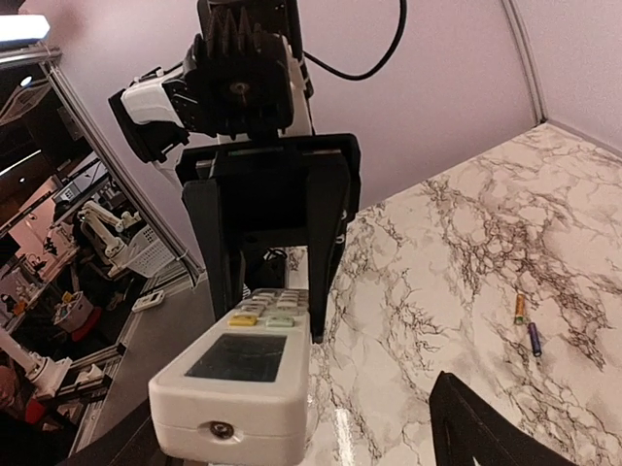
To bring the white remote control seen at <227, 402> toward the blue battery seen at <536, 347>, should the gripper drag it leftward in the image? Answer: no
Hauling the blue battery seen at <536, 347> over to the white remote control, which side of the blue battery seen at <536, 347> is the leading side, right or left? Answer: left
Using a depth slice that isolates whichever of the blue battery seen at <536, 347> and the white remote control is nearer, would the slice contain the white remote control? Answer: yes
